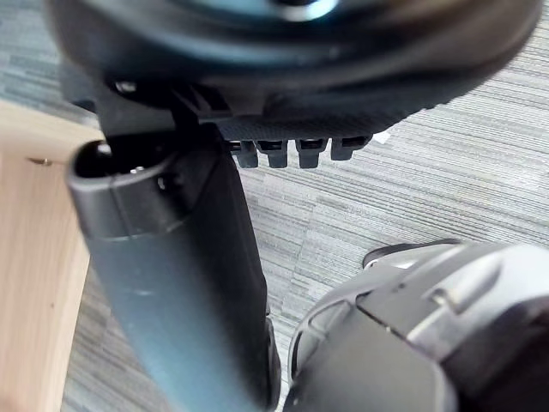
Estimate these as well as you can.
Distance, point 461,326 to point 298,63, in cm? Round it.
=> Approx. 10 cm.
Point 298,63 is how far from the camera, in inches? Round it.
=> Approx. 2 in.
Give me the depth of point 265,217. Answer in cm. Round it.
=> Approx. 67 cm.
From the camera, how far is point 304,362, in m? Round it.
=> Approx. 0.11 m.
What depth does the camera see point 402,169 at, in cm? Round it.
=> Approx. 57 cm.
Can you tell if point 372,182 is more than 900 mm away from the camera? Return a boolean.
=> False
